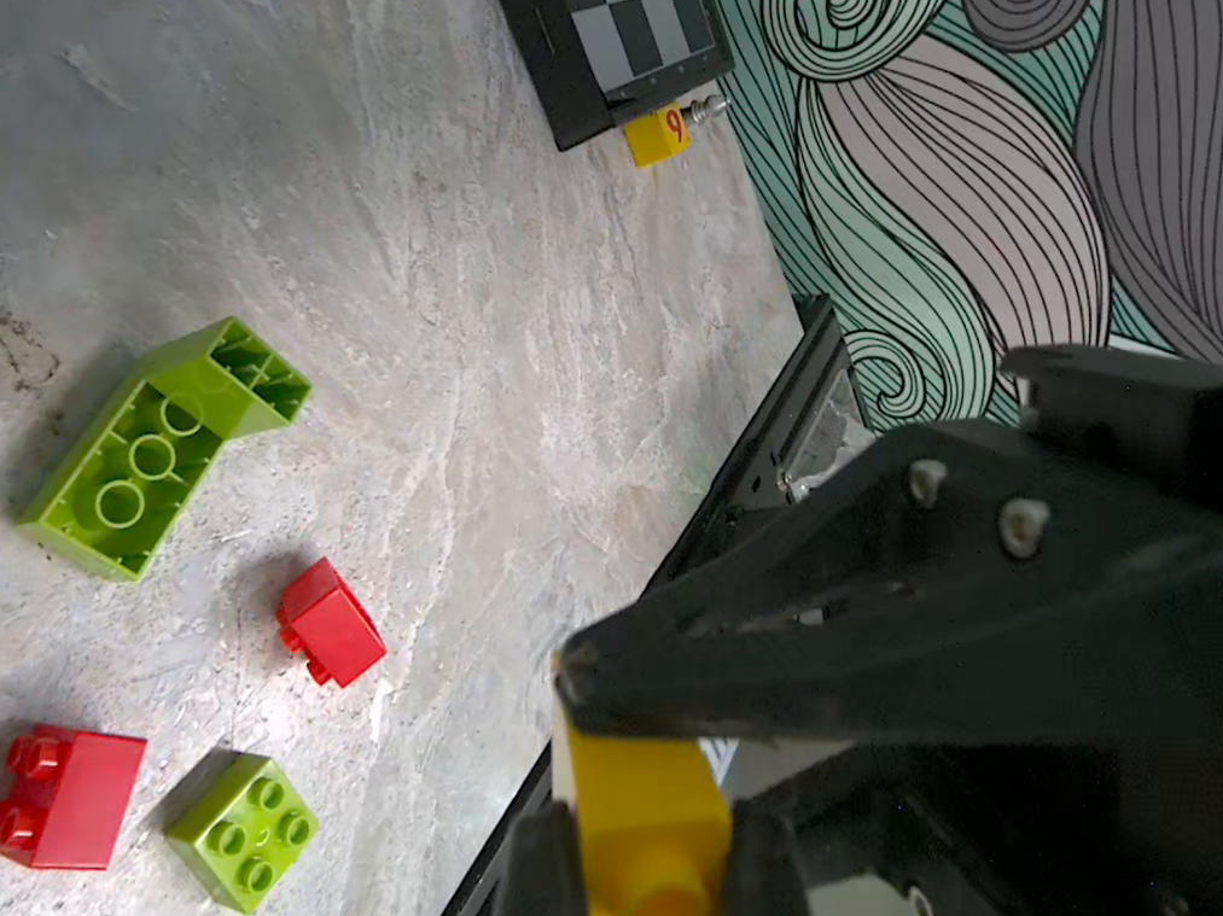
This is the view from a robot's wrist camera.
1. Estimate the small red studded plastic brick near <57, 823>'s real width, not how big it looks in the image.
3.0 cm
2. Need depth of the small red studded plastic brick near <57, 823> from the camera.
21.3 cm
